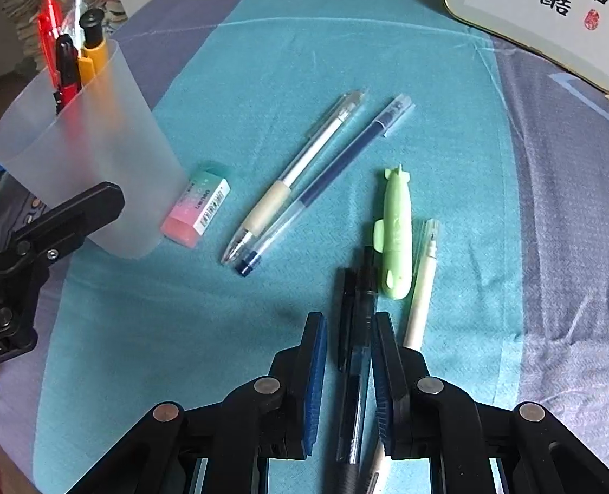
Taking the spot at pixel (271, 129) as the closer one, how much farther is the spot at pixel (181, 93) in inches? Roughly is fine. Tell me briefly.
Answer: Roughly 1 inch farther from the camera.
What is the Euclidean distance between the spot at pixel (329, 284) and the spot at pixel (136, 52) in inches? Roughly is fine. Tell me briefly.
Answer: I get 12 inches.
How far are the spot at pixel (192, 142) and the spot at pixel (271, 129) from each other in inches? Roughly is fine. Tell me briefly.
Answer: About 2 inches, straight-line.
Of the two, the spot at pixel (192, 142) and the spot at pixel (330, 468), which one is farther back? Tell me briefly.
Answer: The spot at pixel (192, 142) is the farther one.
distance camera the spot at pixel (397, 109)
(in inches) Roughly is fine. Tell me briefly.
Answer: The camera is 7 inches from the spot at pixel (397, 109).
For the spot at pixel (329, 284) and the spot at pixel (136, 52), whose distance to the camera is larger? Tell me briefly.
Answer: Probably the spot at pixel (136, 52).
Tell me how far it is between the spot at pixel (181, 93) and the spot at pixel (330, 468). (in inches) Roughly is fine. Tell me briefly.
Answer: Best guess: 10 inches.
